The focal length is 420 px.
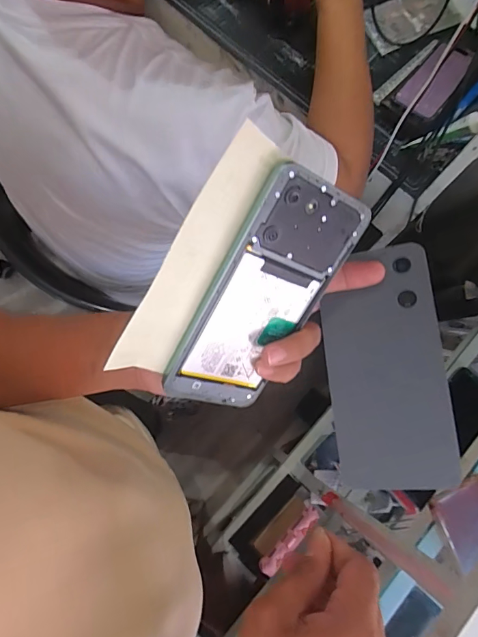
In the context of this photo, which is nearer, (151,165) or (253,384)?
(253,384)

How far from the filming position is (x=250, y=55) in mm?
678

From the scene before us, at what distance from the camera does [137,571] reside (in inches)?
9.92

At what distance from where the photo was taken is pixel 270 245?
0.801 feet

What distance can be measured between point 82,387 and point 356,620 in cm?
22.8

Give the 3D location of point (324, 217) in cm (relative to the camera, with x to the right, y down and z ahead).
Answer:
(5.1, -6.0, 24.5)

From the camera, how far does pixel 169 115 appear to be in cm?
39.7

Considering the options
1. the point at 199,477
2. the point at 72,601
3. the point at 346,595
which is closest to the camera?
the point at 72,601

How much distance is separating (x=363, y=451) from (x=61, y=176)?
17.39 inches

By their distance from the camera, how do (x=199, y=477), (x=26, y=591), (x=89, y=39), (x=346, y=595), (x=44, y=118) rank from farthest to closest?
(x=199, y=477)
(x=44, y=118)
(x=89, y=39)
(x=346, y=595)
(x=26, y=591)

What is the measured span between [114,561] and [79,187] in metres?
0.402

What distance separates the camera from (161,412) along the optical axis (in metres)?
1.306

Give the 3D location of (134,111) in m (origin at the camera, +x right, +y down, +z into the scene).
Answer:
(-0.097, -0.193, 0.387)

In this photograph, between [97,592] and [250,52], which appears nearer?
[97,592]

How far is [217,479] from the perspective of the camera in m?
1.288

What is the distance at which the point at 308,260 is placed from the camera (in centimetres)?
25.9

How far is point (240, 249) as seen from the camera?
239 mm

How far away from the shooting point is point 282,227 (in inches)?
9.50

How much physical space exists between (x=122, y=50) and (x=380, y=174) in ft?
1.344

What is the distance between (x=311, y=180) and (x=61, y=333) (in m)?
0.207

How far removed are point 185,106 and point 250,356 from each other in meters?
0.261

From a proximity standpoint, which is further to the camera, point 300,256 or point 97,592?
point 300,256

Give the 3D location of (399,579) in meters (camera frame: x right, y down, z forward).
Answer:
(0.172, 0.280, 0.445)
